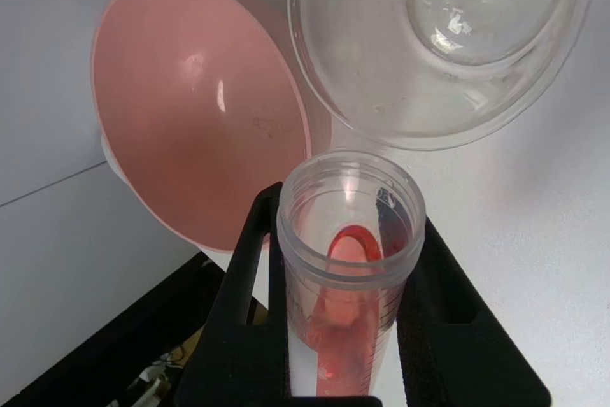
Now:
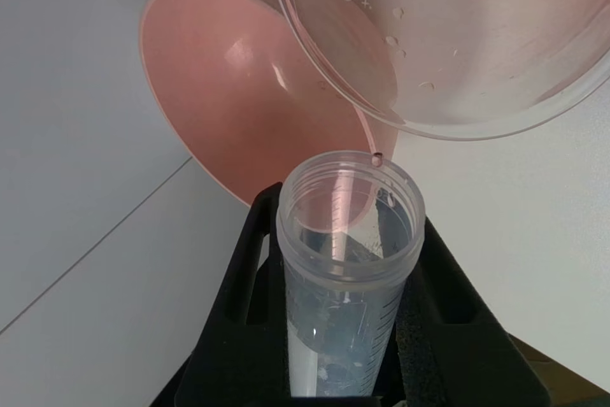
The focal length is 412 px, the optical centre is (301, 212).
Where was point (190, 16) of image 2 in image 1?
[157, 14]
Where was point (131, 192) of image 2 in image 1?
[10, 181]
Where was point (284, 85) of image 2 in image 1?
[223, 108]
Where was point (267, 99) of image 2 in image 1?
[202, 118]
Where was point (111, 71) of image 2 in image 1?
[40, 44]
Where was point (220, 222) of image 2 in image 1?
[94, 249]
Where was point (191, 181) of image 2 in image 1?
[80, 193]
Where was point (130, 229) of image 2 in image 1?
out of view
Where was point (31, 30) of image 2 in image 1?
out of view
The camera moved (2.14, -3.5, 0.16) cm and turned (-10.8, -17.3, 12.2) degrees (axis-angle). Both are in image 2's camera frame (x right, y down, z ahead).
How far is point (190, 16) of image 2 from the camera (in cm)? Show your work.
In image 1: (157, 14)
Lens distortion: small
Without the rotation = (157, 14) rotated by (10.8, 17.3, -12.2) degrees = (231, -48)
Shift in y = -48 - 16 = -64 px
Pixels from centre = -48 - 212 = -260 px
Depth = (focal length * move down - pixels from centre * move ahead) / shift = (412 * (-3.5) - (-260) * 0.16) / (-64) = (-1442 - (-41.6)) / (-64) = -1400.4 / (-64) = 21.9 cm
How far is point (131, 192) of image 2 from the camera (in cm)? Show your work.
In image 1: (10, 181)
Lens distortion: small
Without the rotation = (10, 181) rotated by (10.8, 17.3, -12.2) degrees = (156, 154)
Shift in y = 154 - 192 = -38 px
Pixels from centre = 154 - 212 = -58 px
Depth = (focal length * move down - pixels from centre * move ahead) / shift = (412 * (-3.5) - (-58) * 0.16) / (-38) = (-1442 - (-9.28)) / (-38) = -1432.72 / (-38) = 37.7 cm
